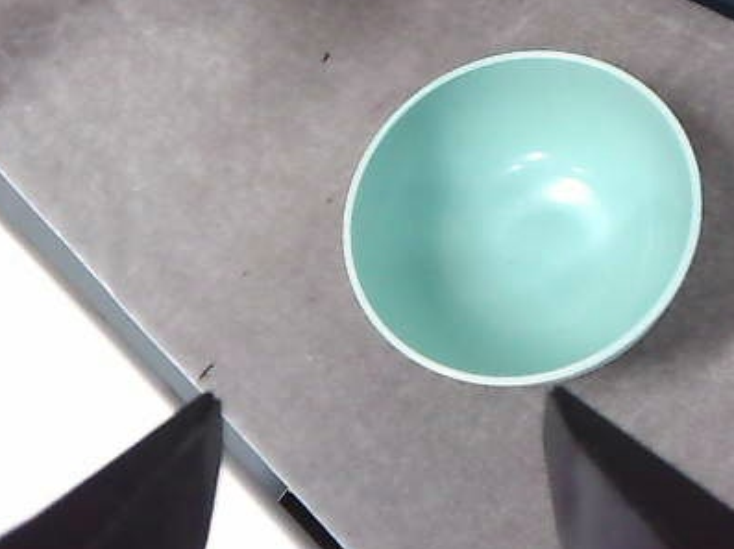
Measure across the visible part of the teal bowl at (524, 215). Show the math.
True span: about 11.4 cm
Edges: (345, 213), (701, 223)
Apparent span = sqrt((701 - 345)^2 + (223 - 213)^2) = 356 px
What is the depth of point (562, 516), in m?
0.111
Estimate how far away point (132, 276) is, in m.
0.394
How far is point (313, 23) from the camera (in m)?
0.414
